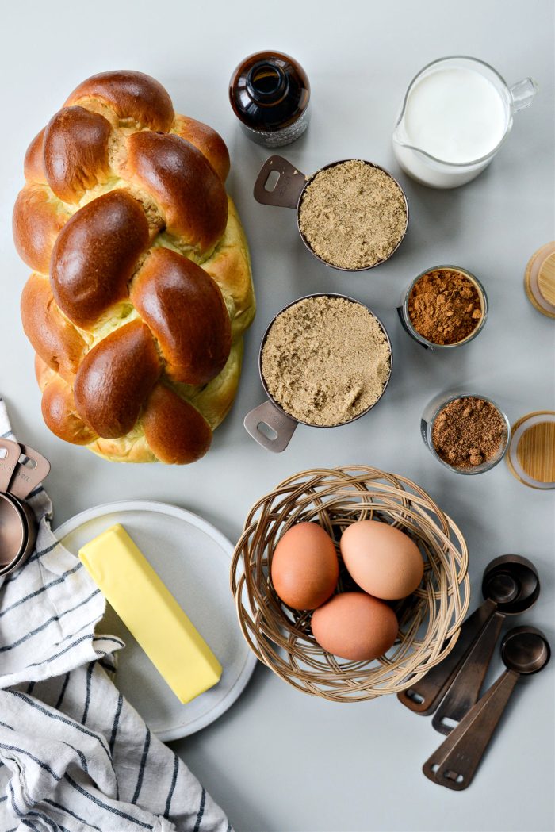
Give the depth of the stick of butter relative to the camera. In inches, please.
Looking through the camera, the stick of butter is about 22.6 in away.
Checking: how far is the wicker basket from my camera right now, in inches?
Seen from the camera, the wicker basket lies at a depth of 22.1 in.
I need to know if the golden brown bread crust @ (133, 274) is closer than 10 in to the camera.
nope
